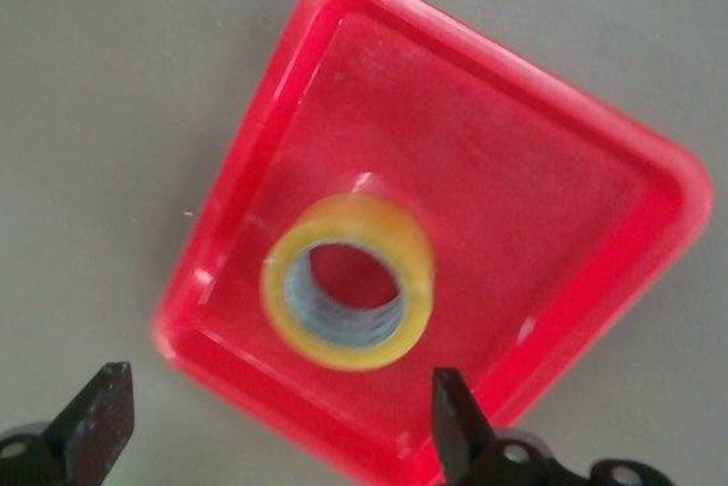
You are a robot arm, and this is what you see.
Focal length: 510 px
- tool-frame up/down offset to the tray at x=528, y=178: up: 0.050 metres
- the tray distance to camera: 0.323 metres
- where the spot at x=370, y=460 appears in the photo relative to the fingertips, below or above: below
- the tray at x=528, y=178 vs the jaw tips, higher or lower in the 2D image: higher
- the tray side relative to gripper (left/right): right
